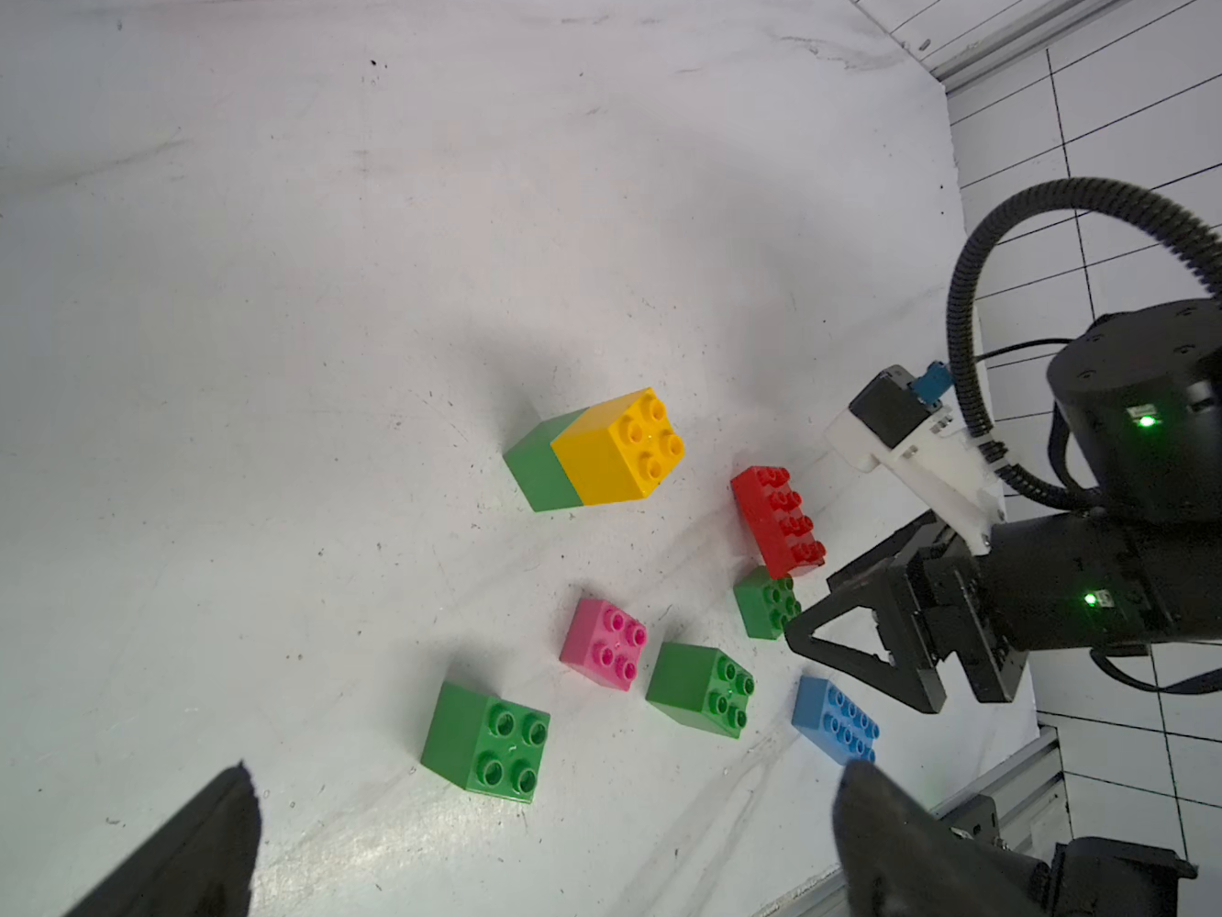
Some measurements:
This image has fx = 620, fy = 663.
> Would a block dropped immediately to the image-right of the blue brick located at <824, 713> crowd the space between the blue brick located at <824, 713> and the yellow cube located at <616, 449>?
no
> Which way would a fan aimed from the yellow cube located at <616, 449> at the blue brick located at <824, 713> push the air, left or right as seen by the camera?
right
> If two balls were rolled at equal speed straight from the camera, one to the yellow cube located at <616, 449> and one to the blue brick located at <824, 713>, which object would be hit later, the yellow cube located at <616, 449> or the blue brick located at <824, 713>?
the blue brick
